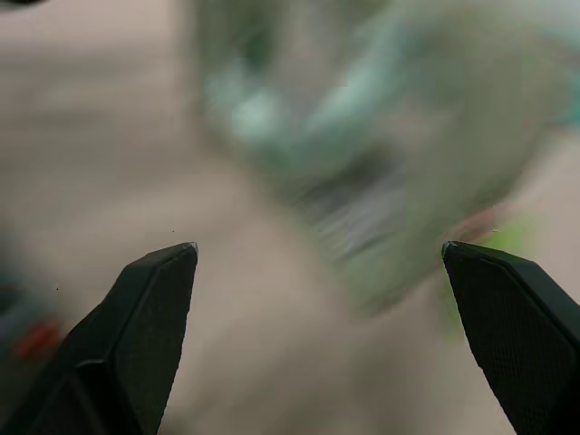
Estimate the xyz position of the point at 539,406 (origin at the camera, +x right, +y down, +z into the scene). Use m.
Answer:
(0.046, 0.034, 0.063)

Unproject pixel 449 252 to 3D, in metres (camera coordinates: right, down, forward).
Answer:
(0.045, 0.010, 0.097)

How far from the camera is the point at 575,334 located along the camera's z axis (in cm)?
5.8

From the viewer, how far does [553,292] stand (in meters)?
0.067

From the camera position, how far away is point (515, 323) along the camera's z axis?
0.069 metres

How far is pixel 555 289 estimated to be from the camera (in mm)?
67

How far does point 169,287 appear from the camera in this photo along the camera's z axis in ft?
0.257

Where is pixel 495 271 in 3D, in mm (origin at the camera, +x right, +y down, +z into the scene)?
(45, 12, 76)

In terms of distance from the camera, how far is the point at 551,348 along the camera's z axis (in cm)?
6.1

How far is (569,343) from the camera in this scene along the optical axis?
57 mm

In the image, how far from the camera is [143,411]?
6.3cm

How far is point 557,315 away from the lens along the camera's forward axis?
6.1 cm
